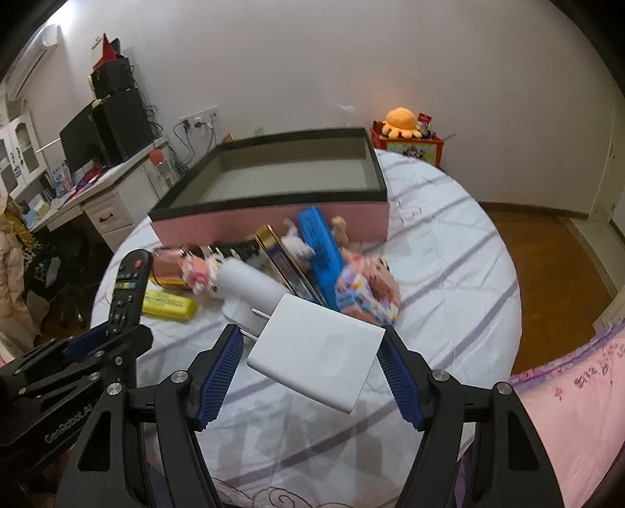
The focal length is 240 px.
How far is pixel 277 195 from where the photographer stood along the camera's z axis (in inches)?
8.65

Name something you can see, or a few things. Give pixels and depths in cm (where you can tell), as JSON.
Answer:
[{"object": "open pink box", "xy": [274, 224]}, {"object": "white flat box", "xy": [316, 352], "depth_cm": 9.2}]

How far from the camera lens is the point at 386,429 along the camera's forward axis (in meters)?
0.12

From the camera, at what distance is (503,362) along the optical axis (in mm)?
132

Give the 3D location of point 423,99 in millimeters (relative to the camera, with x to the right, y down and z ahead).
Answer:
(598, -871, 917)

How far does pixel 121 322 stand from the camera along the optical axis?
0.12 meters

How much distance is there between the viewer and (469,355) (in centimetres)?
14.3

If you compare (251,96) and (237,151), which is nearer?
(237,151)

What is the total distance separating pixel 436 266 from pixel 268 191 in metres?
0.25

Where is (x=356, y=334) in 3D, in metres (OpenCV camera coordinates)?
(0.020, 0.027, 0.095)

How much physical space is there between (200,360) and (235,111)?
4.301ft

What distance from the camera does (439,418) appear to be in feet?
0.17

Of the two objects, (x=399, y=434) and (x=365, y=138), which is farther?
(x=365, y=138)

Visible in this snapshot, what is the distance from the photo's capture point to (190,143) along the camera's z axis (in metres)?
1.12

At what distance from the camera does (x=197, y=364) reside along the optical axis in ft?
0.27

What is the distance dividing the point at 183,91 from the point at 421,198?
1335 millimetres

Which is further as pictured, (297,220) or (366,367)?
(297,220)

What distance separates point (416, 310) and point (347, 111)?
1.04m
